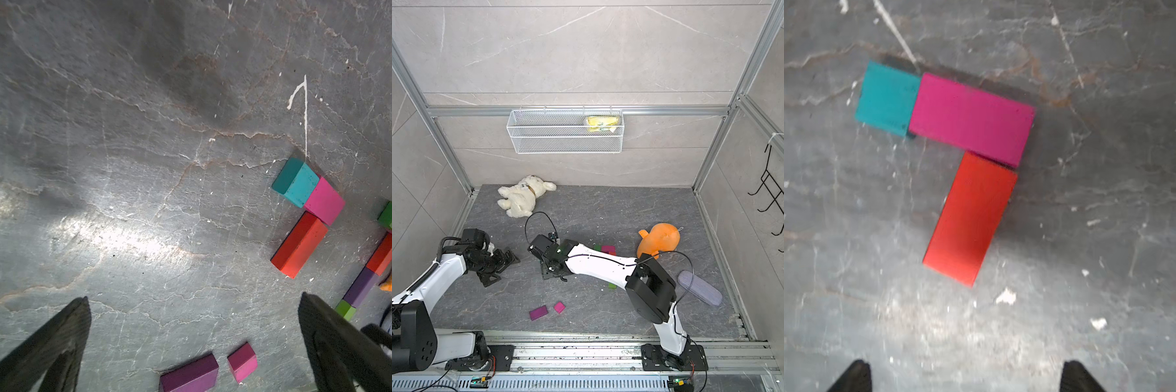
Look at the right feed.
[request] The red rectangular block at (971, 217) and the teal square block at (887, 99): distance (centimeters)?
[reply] Best guess: 7.2 centimeters.
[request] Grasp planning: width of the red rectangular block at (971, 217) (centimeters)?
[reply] About 2.9 centimeters, judging by the image.
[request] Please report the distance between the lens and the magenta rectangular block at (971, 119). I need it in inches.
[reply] Approximately 6.0 inches.
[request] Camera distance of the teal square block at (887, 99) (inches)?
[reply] Close to 6.2 inches.
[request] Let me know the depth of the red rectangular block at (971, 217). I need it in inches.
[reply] Close to 6.1 inches.
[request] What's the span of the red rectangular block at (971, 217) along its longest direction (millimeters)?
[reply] It comes to about 60 millimeters.
